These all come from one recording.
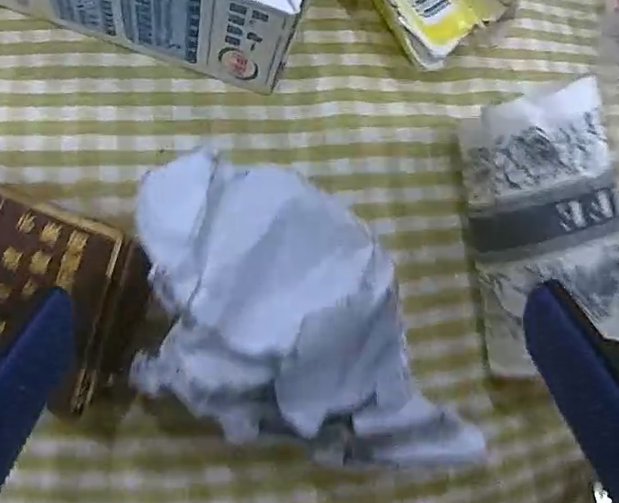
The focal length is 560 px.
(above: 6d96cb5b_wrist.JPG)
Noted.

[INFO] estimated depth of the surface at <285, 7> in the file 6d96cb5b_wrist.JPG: 127 millimeters
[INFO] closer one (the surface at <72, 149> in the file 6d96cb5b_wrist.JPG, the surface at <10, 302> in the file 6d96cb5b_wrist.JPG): The surface at <10, 302> in the file 6d96cb5b_wrist.JPG
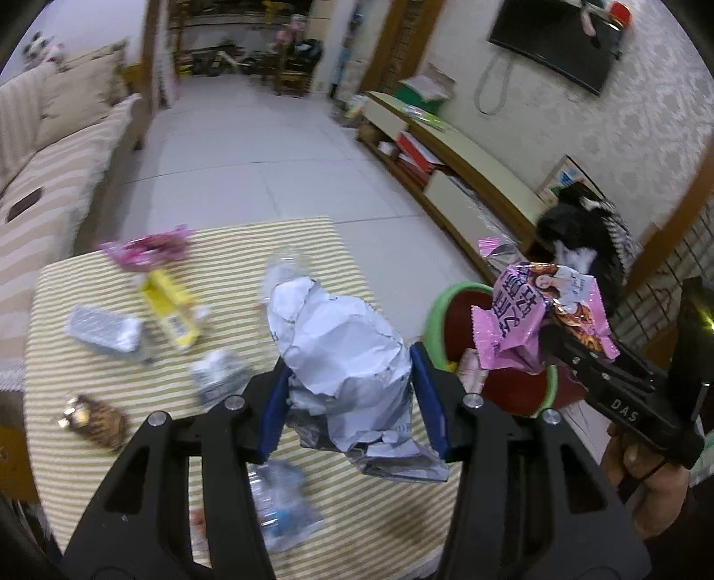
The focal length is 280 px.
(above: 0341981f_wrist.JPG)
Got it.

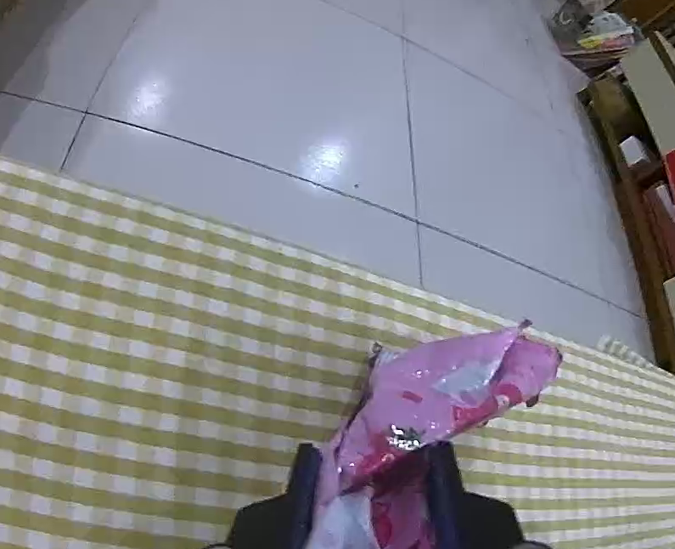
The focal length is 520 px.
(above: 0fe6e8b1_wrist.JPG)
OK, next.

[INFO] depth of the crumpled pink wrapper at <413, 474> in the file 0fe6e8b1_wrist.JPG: 107 millimeters
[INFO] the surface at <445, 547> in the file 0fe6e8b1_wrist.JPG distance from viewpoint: 81 millimeters
